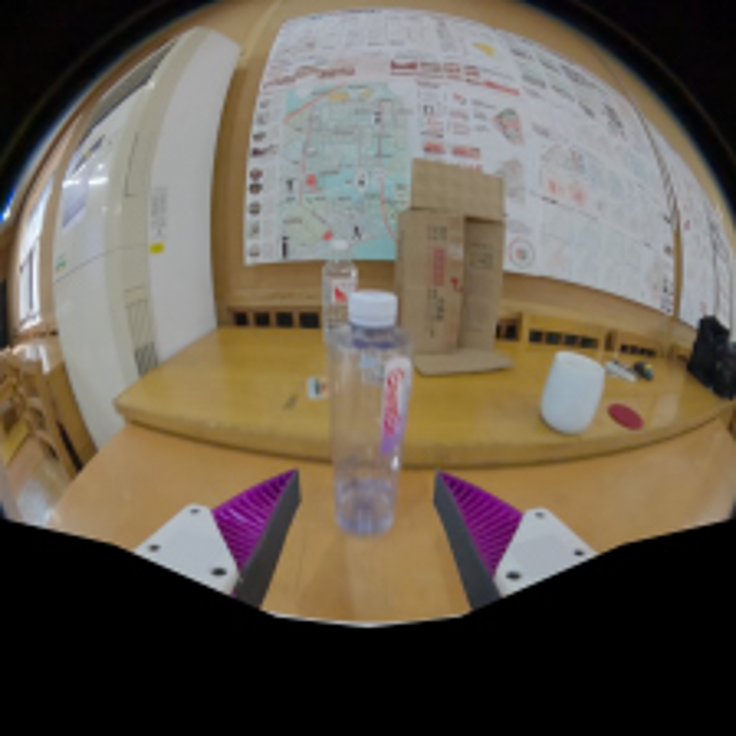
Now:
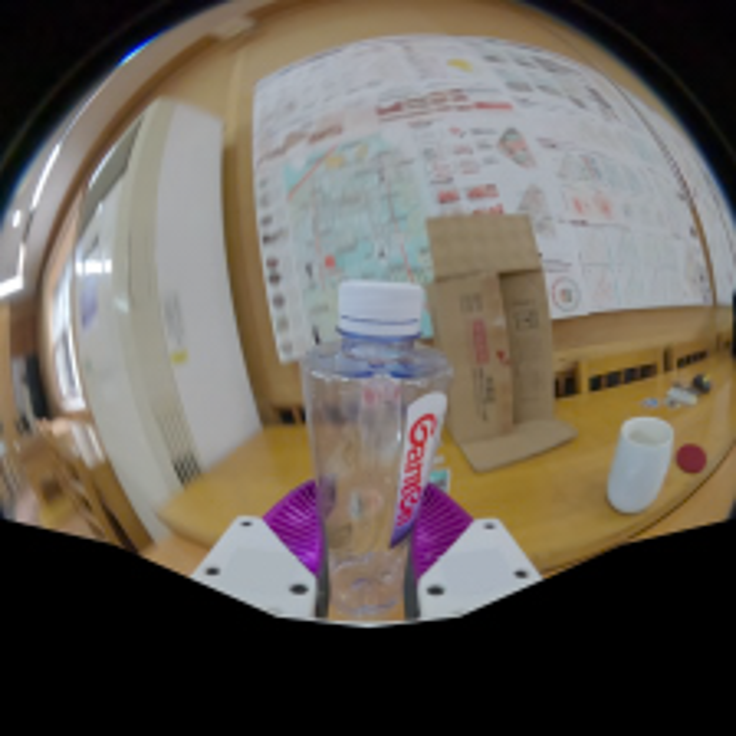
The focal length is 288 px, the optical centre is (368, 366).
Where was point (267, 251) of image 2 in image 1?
[254, 163]
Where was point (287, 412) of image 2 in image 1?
[241, 315]
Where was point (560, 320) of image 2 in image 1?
[511, 273]
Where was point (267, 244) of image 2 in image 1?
[255, 157]
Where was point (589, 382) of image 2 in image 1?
[530, 334]
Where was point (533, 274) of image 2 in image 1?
[496, 226]
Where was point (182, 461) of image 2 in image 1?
[142, 349]
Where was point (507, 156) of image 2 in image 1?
[499, 129]
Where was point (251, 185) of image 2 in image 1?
[252, 105]
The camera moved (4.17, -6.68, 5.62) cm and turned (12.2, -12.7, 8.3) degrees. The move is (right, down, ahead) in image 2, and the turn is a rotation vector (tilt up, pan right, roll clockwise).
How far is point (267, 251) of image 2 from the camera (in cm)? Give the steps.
Match in image 1: (254, 163)
Lens distortion: too large to triangulate
Estimated depth ≈ 74.0 cm
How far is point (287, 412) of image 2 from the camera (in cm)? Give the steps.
Match in image 1: (241, 315)
Lens distortion: too large to triangulate
Estimated depth ≈ 86.5 cm
